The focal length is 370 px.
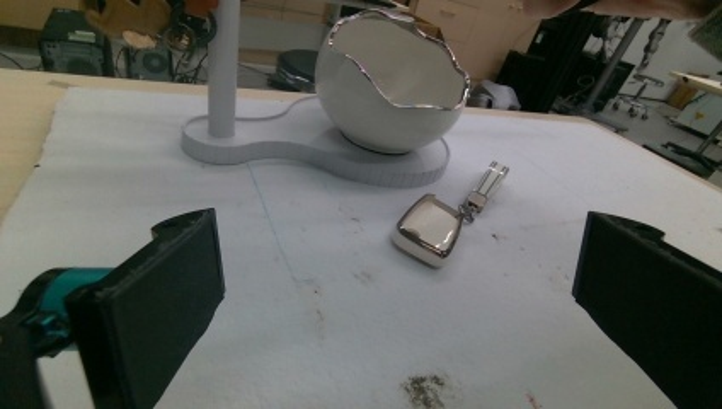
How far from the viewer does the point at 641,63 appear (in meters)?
3.454

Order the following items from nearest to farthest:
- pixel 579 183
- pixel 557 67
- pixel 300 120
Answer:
1. pixel 300 120
2. pixel 579 183
3. pixel 557 67

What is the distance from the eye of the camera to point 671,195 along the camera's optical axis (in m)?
0.481

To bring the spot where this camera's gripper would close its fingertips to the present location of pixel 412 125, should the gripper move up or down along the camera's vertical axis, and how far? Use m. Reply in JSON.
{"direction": "up", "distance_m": 0.070}

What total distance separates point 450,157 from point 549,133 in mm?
260

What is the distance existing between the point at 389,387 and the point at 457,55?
3.405 meters

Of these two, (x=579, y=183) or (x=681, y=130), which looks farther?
(x=681, y=130)

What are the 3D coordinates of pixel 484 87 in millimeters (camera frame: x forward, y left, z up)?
(2490, -830, 788)

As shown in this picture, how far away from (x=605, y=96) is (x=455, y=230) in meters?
4.264

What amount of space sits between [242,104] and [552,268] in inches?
12.50

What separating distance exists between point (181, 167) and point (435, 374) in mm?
219

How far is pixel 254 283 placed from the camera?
20.0cm

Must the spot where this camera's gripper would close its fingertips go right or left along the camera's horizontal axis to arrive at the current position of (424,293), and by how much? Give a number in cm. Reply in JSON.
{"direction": "right", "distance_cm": 2.9}

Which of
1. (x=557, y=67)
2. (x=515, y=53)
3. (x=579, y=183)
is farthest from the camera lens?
(x=515, y=53)

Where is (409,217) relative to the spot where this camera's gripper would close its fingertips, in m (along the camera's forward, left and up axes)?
(0.148, -0.024, -0.002)

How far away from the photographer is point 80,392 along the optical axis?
0.452 ft

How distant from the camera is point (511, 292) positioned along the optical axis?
24.5 centimetres

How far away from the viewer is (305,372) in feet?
0.547

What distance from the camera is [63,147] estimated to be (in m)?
0.255

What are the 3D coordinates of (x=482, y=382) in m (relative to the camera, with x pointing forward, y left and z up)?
(0.184, -0.061, -0.089)

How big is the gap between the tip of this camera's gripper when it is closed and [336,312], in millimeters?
100

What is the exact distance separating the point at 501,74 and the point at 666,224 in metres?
3.310

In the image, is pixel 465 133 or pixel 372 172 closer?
pixel 372 172

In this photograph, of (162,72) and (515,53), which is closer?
(162,72)

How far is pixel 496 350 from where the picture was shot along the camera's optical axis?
0.665 feet

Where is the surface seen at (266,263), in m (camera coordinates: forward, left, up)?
(0.214, 0.055, -0.034)

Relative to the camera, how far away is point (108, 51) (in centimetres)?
127.0
